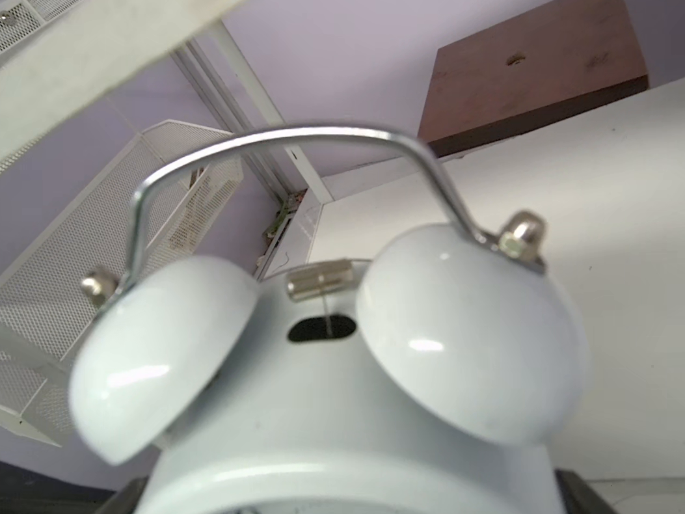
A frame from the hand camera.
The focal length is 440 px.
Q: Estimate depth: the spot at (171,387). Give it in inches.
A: About 2.5 inches.
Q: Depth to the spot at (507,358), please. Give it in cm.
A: About 5.7 centimetres.
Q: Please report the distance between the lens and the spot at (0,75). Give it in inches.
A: About 2.9 inches.
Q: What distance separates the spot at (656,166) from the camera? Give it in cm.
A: About 20.9 centimetres.
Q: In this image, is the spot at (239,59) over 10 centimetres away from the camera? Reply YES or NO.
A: YES.
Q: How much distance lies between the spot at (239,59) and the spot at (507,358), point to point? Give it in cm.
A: About 26.6 centimetres.
